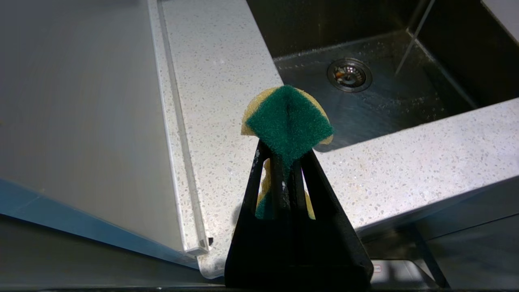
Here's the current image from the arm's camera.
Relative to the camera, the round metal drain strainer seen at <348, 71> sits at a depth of 71 cm.
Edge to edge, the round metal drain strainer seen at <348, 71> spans 12 cm.
